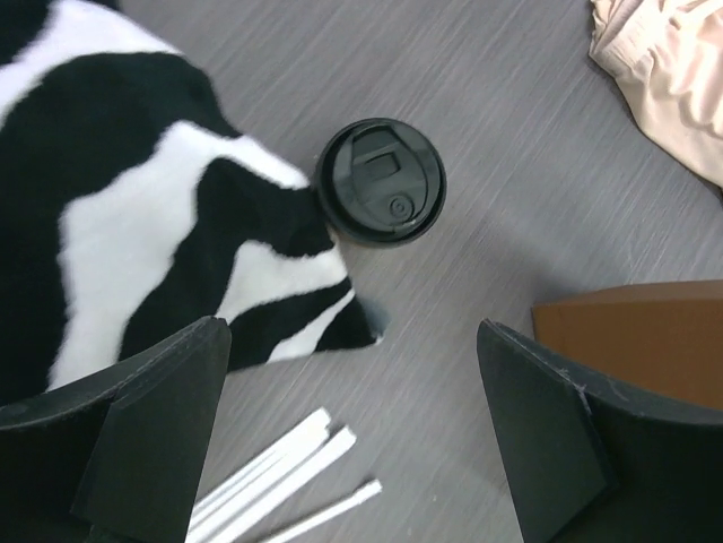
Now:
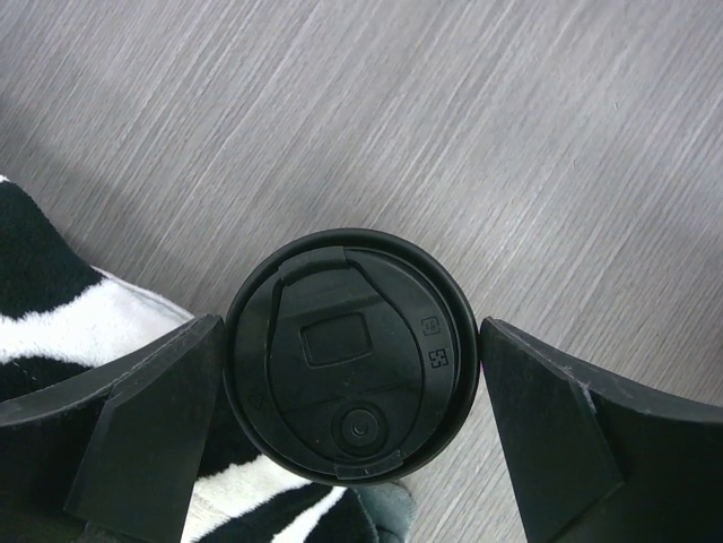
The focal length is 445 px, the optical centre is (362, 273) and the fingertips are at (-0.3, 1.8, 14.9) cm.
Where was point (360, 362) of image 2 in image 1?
[397, 176]
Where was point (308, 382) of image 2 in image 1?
[373, 187]
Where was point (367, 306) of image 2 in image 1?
[396, 149]
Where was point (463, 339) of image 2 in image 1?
[441, 181]
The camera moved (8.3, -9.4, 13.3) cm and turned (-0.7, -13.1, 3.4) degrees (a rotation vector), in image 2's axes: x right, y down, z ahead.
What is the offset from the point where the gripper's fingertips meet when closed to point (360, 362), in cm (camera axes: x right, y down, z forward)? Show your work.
Match in image 1: (397, 176)
Lens distortion: small
Without the rotation = (397, 176) rotated by (0.7, 13.1, -3.4) degrees = (497, 161)
Disparity in y = 161 - 362 = -201 px
Pixels from centre = 161 - 273 = -112 px
Depth = (focal length * move down - pixels from centre * move ahead) / disparity = (445 * (-9.4) - (-112) * 13.3) / (-201) = (-4183 - (-1489.6)) / (-201) = -2693.4 / (-201) = 13.4 cm
Right of the camera = (x - centre x) * depth / focal length = (360 - 362) * 13.4 / 445 = -0.1 cm
Down from the camera = (y - centre y) * depth / focal length = (362 - 273) * 13.4 / 445 = 2.7 cm
From the fingertips = (right, down, depth) - fingertips = (-0.1, 2.7, 13.4) - (-0.3, 1.8, 14.9) = (0.2, 0.9, -1.5) cm
Would closing now pinch that exact spot? yes
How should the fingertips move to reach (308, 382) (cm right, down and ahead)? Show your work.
Match in image 1: (373, 187)
Lens distortion: small
Without the rotation = (373, 187) rotated by (0.7, 13.1, -3.4) degrees = (472, 175)
Disparity in y = 175 - 382 = -207 px
Pixels from centre = 175 - 273 = -98 px
Depth = (focal length * move down - pixels from centre * move ahead) / disparity = (445 * (-9.4) - (-98) * 13.3) / (-207) = (-4183 - (-1303.4)) / (-207) = -2879.6 / (-207) = 13.9 cm
Right of the camera = (x - centre x) * depth / focal length = (308 - 362) * 13.9 / 445 = -1.7 cm
Down from the camera = (y - centre y) * depth / focal length = (382 - 273) * 13.9 / 445 = 3.4 cm
From the fingertips = (right, down, depth) - fingertips = (-1.7, 3.4, 13.9) - (-0.3, 1.8, 14.9) = (-1.4, 1.6, -1.0) cm
Would closing now pinch that exact spot? yes
